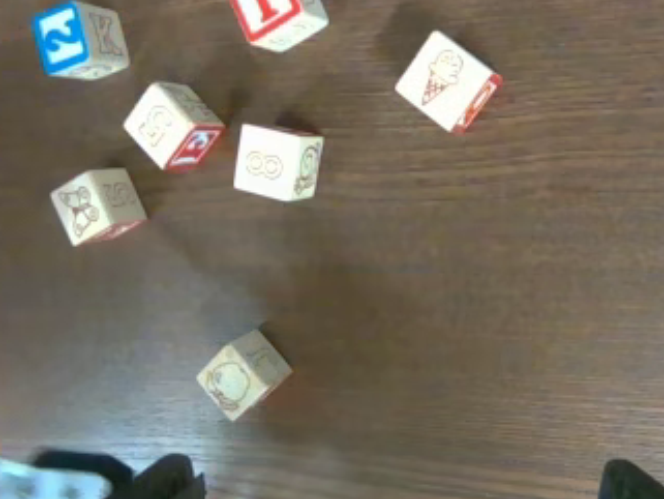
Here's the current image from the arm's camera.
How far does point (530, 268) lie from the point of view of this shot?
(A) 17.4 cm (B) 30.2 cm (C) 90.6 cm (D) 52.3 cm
B
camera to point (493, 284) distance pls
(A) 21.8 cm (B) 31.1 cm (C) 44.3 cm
B
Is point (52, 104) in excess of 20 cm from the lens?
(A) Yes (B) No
A
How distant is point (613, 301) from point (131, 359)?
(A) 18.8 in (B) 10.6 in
B
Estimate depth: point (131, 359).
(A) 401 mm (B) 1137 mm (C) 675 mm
A
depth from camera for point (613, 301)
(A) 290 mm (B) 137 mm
A
